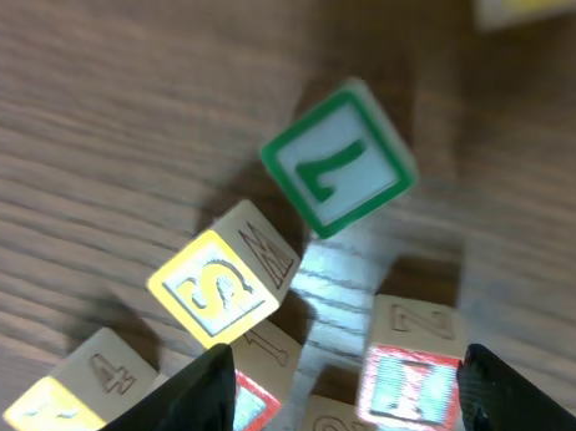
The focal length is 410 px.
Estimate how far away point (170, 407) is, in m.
0.065
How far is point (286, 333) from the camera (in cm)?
15.3
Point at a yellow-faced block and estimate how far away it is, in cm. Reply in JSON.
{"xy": [96, 385], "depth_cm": 14.4}
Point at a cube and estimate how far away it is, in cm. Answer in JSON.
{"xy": [339, 163], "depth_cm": 10.1}
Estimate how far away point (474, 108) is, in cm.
12.1
